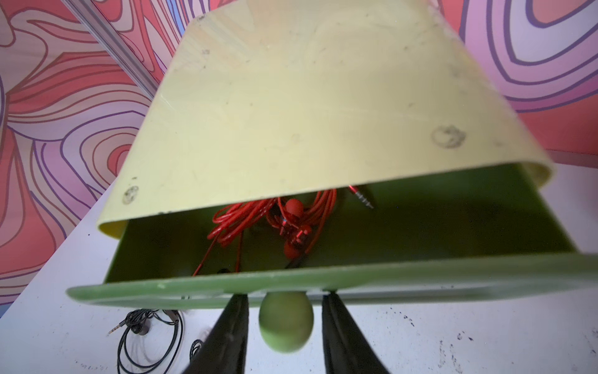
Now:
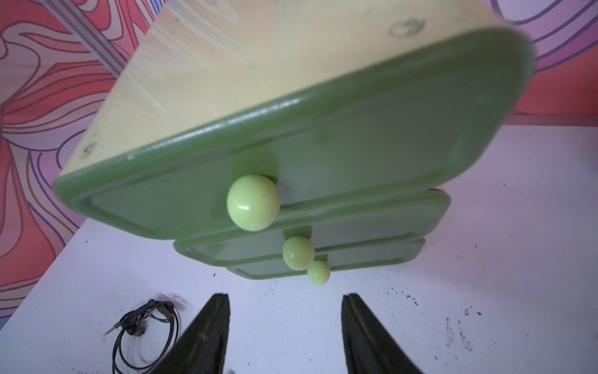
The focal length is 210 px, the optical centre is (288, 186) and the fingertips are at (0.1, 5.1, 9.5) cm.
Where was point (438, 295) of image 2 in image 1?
[433, 318]
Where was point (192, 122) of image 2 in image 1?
[239, 193]
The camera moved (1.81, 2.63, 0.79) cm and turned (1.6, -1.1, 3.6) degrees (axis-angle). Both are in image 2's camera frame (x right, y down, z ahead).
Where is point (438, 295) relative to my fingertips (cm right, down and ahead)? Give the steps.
Same point in image 1: (433, 318)
Lens distortion: small, but non-square pixels can throw off triangulation
Depth by eye: about 20.8 cm
Right of the camera: about 14.9 cm
Down from the camera: about 10.2 cm
Offset = (right, down, depth) - fingertips = (14.9, 10.2, 20.8) - (0.1, 5.1, 9.5) = (14.8, 5.1, 11.3) cm
Between the fingers? no
